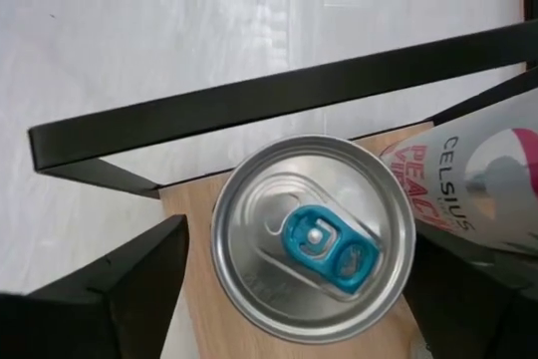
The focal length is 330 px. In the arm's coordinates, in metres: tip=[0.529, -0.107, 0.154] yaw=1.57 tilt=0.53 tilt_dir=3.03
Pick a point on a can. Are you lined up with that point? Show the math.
Can: pixel (314, 227)
Spot straight below the gripper: (285, 235)
Offset right in the image ≈ 0.004 m
Offset up in the image ≈ 0.002 m
Image right, in the arm's axes = (cos(yaw), sin(yaw)) = (cos(1.57), sin(1.57)) = (0.001, 1.000)
Image up, in the arm's axes = (-sin(yaw), cos(yaw)) = (-1.000, 0.001)
Move = offset right * image right + offset up * image up = 0.004 * (0.001, 1.000) + 0.002 * (-1.000, 0.001) = (-0.002, 0.004) m
New position = tip + move = (0.529, -0.107) + (-0.002, 0.004) = (0.527, -0.103) m
Length of the move = sqrt((-0.002)^2 + 0.004^2) = 0.004 m
Lined up (within 0.02 m)? 0.004 < 0.02, so yes
